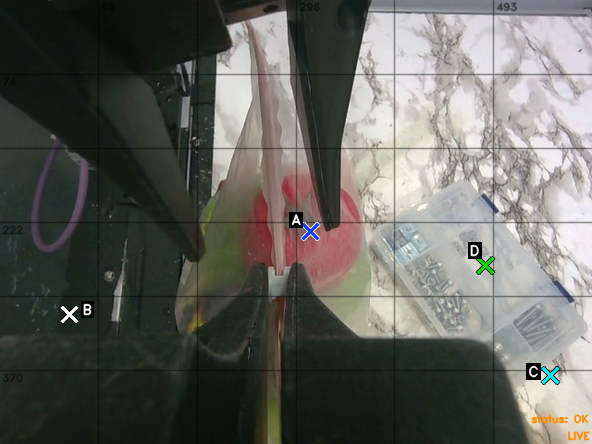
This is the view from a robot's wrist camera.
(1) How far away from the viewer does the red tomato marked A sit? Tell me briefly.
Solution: Looks like 18.9 cm.
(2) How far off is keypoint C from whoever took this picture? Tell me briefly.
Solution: 38.7 cm from the camera.
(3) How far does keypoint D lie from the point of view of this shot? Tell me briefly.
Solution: Its depth is about 42.1 cm.
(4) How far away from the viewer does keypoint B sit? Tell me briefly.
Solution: It's 37.9 cm away.
